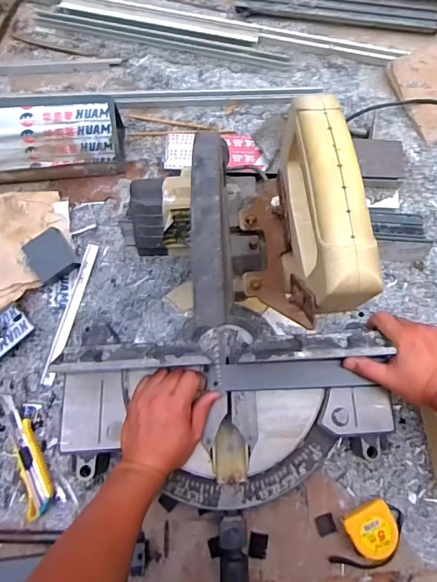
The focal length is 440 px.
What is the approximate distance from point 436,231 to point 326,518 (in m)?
0.51

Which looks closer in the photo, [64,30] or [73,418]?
[73,418]

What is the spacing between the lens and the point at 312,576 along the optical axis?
27.76 inches

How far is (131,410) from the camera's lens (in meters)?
0.65

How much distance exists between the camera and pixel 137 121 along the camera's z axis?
2.723 ft

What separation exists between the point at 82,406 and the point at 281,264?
0.41m

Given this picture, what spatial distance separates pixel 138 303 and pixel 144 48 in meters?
0.52

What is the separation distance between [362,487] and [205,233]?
571 mm

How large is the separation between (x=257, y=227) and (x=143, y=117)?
514 mm

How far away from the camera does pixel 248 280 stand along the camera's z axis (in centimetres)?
41.7

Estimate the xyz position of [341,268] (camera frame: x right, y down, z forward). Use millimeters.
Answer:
(76, -15, 265)

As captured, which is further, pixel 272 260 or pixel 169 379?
pixel 169 379

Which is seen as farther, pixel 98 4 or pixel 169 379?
pixel 98 4

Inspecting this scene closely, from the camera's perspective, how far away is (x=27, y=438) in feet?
2.47

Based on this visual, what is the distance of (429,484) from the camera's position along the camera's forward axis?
0.71 m

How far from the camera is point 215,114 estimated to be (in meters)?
0.82

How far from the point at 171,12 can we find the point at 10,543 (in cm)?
98.2

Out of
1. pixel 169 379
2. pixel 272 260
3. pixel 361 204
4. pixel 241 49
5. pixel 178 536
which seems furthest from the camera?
pixel 241 49

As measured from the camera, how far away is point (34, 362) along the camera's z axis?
79.1 cm

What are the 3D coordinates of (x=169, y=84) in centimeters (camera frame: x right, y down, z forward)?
(-9.8, -42.1, 85.2)

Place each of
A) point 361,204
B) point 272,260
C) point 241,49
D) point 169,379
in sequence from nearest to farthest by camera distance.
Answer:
point 361,204 < point 272,260 < point 169,379 < point 241,49

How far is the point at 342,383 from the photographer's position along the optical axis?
666 millimetres

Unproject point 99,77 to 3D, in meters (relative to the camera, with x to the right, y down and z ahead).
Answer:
(-0.239, -0.434, 0.858)
